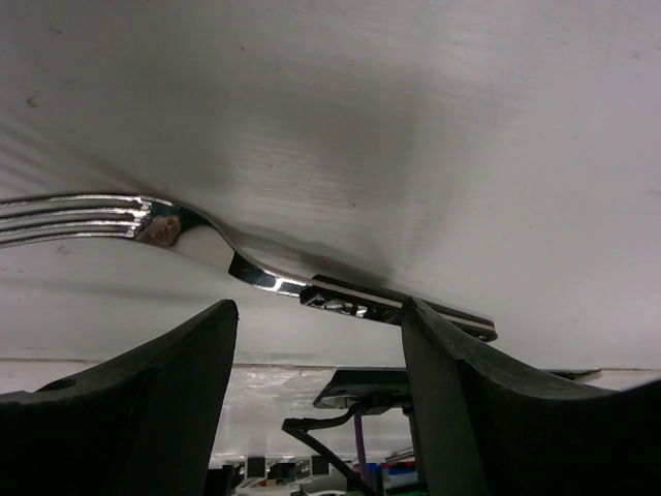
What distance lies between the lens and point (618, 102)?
9.4cm

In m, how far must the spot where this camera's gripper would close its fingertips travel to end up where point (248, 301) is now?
0.037

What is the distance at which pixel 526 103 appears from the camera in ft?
0.302

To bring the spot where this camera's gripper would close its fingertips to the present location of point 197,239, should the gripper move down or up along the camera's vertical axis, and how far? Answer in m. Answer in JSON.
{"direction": "up", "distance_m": 0.023}

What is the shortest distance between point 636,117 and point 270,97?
8.8 centimetres

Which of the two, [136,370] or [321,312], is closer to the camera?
[136,370]

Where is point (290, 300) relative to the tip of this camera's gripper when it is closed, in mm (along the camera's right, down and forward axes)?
(-12, 1, 23)

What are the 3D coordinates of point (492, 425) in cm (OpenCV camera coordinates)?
(2.5, 2.8, 6.4)

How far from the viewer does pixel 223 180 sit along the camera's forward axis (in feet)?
0.351

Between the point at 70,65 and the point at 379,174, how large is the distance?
0.235 ft

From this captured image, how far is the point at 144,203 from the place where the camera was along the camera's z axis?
0.357 feet

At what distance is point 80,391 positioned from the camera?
0.067 meters

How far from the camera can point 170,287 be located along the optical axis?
0.511 ft

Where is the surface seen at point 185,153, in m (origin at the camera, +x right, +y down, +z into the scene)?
(-0.035, -0.023, 0.098)

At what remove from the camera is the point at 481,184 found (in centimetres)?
11.6

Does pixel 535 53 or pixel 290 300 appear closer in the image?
pixel 535 53

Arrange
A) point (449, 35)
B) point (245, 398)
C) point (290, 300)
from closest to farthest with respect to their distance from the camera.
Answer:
point (449, 35) → point (290, 300) → point (245, 398)

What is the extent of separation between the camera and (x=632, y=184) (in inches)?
4.76

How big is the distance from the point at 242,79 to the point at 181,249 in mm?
63

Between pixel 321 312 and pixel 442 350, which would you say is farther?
pixel 321 312

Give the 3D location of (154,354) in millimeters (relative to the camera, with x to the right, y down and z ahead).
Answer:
(-40, 23, 90)

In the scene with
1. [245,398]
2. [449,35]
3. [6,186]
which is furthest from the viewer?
[245,398]

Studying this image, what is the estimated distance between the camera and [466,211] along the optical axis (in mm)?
127

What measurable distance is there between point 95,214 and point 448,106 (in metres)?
0.096

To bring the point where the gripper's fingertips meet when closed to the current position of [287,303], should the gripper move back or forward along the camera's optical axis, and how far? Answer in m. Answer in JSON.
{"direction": "forward", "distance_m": 0.026}

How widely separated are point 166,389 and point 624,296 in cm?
21.0

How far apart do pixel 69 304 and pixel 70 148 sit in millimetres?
93
